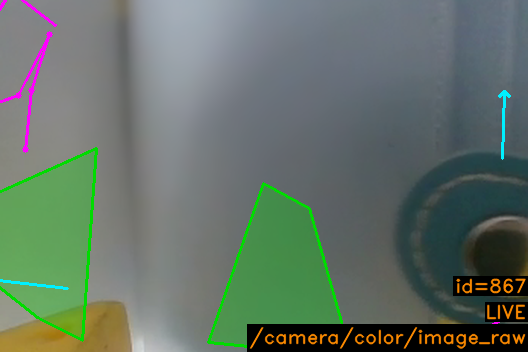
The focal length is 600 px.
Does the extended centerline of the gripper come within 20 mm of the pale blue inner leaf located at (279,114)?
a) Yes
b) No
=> b) No
